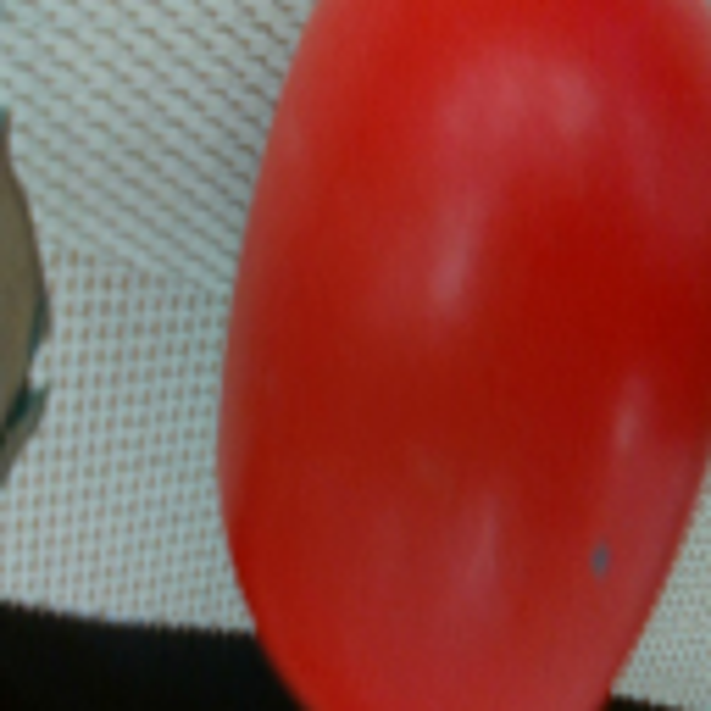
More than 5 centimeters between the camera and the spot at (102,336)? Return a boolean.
true

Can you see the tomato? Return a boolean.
true

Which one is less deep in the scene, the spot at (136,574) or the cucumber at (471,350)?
I don't see a cucumber.

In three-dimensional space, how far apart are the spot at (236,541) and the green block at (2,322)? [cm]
I can't see the green block here.

